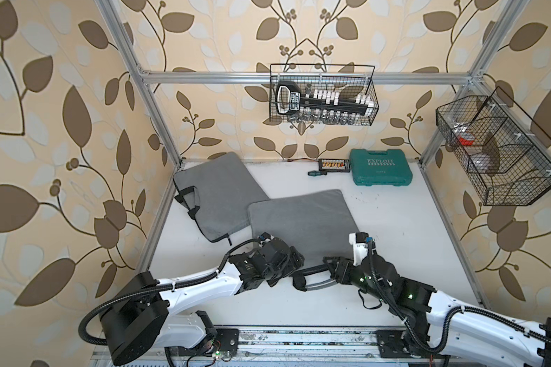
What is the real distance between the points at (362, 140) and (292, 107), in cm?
44.8
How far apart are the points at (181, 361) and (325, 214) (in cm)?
65.6
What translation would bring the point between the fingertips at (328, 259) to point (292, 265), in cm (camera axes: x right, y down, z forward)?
-10.8, 0.7, -4.2
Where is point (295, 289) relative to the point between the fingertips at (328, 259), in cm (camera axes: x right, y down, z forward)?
-9.6, 12.1, 6.8
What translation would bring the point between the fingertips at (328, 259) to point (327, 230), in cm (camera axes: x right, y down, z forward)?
2.7, -5.9, 16.9
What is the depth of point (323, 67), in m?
0.925
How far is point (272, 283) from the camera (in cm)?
75.6
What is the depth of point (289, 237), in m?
0.949
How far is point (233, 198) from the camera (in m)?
1.048
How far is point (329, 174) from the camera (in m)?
1.181
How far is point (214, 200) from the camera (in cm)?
104.0
